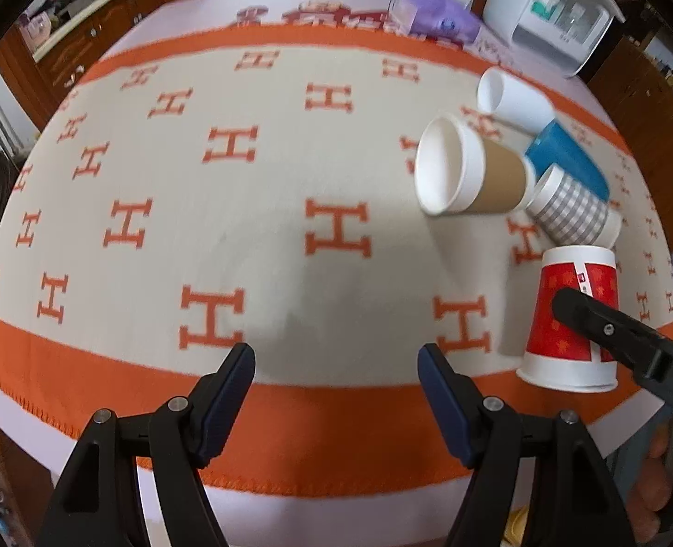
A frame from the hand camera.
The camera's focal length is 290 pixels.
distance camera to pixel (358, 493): 5.9 inches
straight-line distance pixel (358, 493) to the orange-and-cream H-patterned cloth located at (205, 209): 9.3 inches
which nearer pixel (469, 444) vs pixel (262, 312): pixel (469, 444)
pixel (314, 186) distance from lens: 8.5 inches
